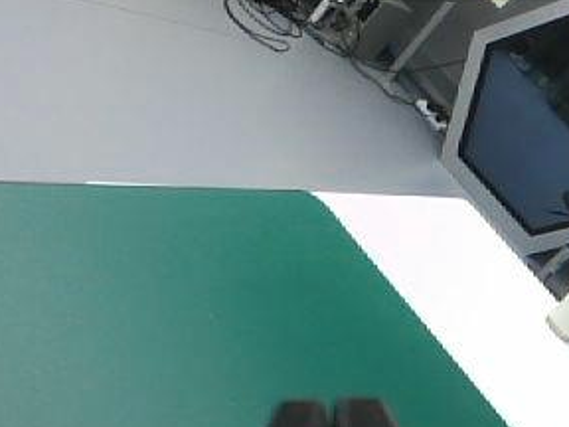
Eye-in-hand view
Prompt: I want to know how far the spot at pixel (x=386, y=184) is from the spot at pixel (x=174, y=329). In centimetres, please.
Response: 328.7 centimetres or so.

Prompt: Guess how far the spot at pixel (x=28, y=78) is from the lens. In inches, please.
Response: 108.3 inches from the camera.

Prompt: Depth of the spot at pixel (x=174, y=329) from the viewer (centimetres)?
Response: About 69.3 centimetres from the camera.

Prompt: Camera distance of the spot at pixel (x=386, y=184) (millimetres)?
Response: Somewhere near 3937 millimetres.

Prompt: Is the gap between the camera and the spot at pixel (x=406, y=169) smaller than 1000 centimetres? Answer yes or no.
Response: Yes

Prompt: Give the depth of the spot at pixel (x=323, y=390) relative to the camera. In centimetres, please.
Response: Depth: 75.2 centimetres.

